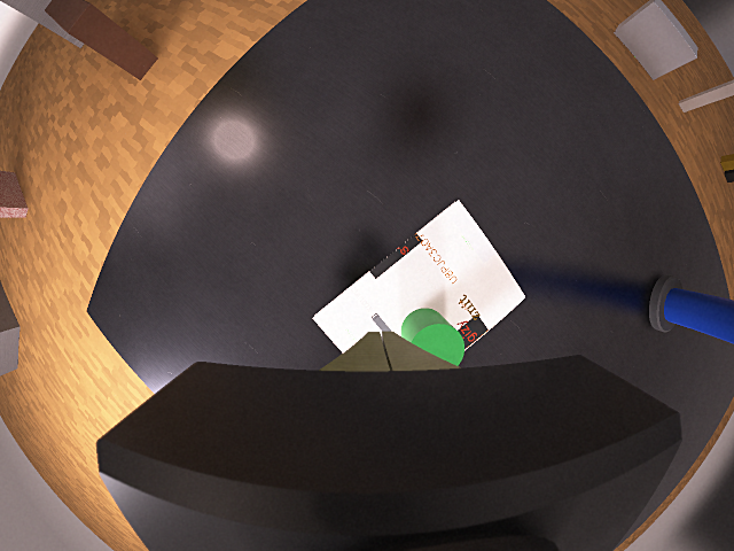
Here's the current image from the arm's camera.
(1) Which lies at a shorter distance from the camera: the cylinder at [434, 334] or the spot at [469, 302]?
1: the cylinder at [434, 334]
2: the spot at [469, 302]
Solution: 1
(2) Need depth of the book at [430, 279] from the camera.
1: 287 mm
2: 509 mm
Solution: 1
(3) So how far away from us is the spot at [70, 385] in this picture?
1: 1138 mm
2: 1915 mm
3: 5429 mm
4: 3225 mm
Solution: 1
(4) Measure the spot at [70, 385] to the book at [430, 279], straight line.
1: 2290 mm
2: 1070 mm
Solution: 1
